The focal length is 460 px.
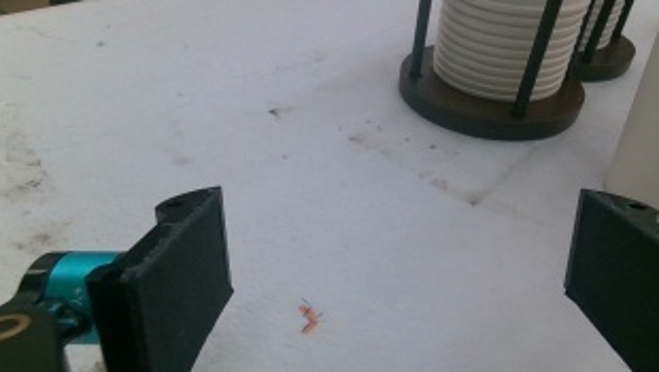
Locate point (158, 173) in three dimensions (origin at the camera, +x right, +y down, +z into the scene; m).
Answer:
(-0.078, -0.006, 0.216)

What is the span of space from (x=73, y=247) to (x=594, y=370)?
7.38 inches

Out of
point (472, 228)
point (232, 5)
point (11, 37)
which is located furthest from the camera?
point (232, 5)

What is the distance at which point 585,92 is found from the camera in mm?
264

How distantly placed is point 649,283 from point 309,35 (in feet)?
1.04

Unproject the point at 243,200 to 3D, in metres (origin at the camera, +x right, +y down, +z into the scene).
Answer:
(-0.037, 0.007, 0.201)

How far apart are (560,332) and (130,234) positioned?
0.531 feet

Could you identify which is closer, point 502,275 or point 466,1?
point 502,275

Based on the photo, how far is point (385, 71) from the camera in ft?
1.01

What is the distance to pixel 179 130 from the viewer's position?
24.5 centimetres

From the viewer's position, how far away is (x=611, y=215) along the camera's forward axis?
0.09 metres

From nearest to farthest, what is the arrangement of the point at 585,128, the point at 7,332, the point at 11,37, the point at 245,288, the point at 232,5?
the point at 7,332 < the point at 245,288 < the point at 585,128 < the point at 11,37 < the point at 232,5

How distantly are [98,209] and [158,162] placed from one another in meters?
0.04

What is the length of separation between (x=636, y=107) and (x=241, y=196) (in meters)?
0.17

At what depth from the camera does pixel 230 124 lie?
0.822 feet

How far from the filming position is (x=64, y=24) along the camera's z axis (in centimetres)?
36.1

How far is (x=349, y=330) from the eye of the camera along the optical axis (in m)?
0.15

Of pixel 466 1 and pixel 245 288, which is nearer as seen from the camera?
pixel 245 288

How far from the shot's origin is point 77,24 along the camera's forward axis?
1.188 feet

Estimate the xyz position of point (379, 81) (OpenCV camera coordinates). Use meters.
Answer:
(0.032, -0.066, 0.294)

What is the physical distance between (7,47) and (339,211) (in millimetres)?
272

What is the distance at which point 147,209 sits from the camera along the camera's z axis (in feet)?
0.64

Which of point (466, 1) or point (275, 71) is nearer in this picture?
point (466, 1)
